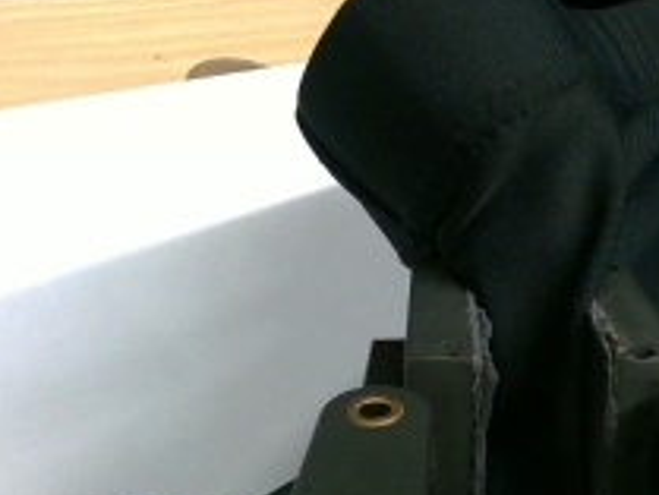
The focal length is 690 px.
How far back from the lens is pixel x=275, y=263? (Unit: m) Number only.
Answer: 0.215
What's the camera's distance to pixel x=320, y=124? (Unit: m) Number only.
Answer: 0.105
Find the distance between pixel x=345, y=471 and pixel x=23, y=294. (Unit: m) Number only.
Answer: 0.148
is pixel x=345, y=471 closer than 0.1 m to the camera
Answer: yep
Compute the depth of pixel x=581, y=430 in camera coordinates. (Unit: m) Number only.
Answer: 0.085
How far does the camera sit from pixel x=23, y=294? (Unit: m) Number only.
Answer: 0.188
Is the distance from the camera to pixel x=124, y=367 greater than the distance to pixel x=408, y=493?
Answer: yep
